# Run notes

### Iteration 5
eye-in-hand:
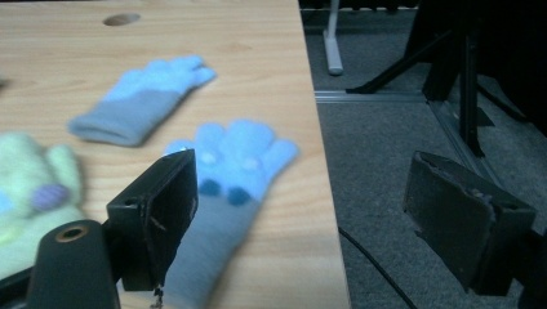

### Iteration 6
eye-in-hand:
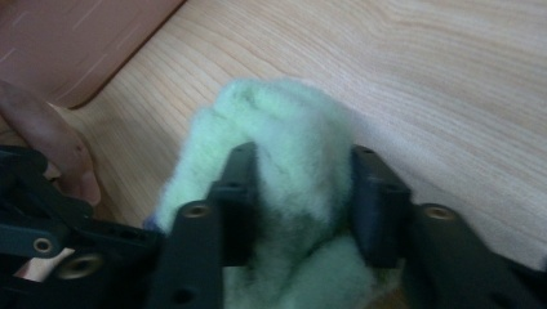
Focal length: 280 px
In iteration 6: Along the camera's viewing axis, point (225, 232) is 0.072 metres out.
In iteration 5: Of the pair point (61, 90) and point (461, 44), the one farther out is point (461, 44).
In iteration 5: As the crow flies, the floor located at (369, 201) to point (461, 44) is 0.705 metres.
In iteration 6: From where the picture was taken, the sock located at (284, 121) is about 0.087 metres away.
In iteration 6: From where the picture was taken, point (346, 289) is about 0.072 metres away.
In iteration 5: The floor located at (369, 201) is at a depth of 0.895 metres.
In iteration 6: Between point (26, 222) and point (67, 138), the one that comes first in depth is point (26, 222).
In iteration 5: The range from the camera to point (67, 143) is 0.214 metres.
